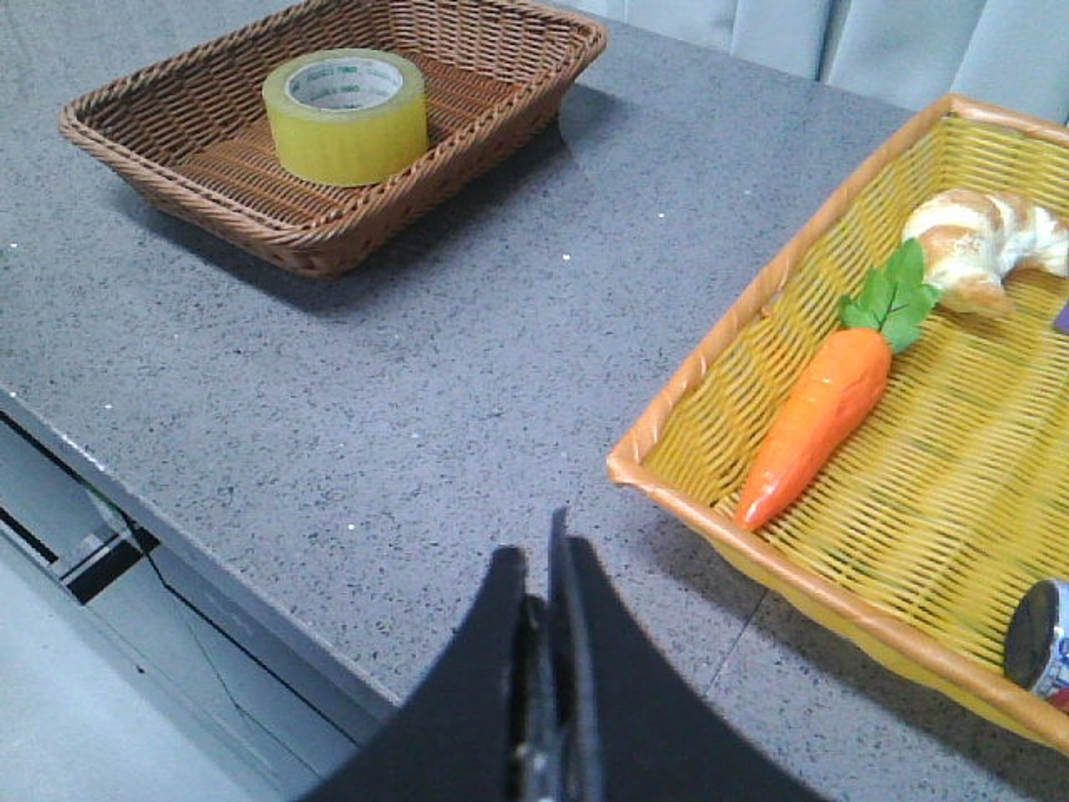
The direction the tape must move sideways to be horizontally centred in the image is right.
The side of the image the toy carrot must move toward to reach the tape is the left.
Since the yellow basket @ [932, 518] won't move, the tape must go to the right in the image to meet it.
